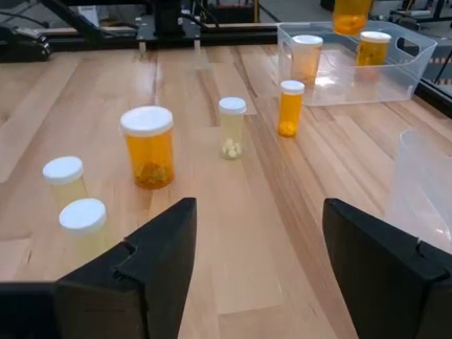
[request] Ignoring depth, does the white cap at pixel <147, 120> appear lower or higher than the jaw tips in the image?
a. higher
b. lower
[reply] a. higher
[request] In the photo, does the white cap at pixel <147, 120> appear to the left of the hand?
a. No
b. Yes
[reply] b. Yes
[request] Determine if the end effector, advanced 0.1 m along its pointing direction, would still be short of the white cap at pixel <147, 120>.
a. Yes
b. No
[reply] a. Yes
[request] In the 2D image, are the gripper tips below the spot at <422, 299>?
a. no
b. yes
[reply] a. no
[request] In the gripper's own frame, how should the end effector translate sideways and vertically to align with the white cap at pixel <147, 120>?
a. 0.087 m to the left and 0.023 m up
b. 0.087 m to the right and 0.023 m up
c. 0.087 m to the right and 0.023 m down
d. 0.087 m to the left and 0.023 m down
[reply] d. 0.087 m to the left and 0.023 m down
